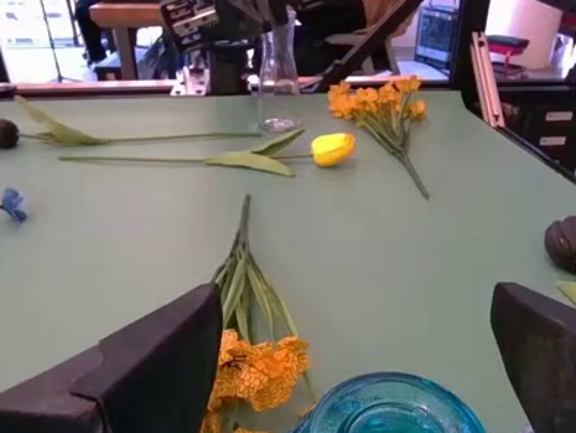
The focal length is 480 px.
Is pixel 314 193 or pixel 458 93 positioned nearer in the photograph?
pixel 314 193

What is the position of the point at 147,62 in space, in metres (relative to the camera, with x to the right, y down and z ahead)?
(-0.631, -0.692, 2.180)

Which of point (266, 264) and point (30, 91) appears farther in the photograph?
point (30, 91)

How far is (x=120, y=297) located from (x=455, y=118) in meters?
0.520

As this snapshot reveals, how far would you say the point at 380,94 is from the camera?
65.7cm

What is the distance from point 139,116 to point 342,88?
28.5 cm

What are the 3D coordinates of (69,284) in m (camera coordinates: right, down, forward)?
(-0.157, 0.049, 0.349)

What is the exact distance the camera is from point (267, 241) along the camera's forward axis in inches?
15.60

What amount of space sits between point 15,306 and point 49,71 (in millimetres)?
3643

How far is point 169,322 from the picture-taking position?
0.277 ft

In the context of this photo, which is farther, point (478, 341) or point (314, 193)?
point (314, 193)

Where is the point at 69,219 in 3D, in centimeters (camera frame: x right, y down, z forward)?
(-19.3, 0.3, 42.9)

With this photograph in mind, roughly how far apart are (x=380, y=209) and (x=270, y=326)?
190mm

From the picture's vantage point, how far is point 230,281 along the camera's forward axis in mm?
325

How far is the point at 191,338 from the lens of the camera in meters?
0.086

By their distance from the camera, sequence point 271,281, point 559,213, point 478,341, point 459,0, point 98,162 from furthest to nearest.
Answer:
1. point 459,0
2. point 98,162
3. point 559,213
4. point 271,281
5. point 478,341

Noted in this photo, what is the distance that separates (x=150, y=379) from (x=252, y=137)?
545 mm

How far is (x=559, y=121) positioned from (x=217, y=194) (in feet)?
1.988

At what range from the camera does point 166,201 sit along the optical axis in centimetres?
45.6

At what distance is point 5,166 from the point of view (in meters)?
0.526

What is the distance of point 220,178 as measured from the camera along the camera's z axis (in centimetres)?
50.1

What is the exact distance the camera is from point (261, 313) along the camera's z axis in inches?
12.30

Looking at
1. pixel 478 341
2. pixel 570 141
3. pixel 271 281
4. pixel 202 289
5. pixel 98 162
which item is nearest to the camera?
pixel 202 289
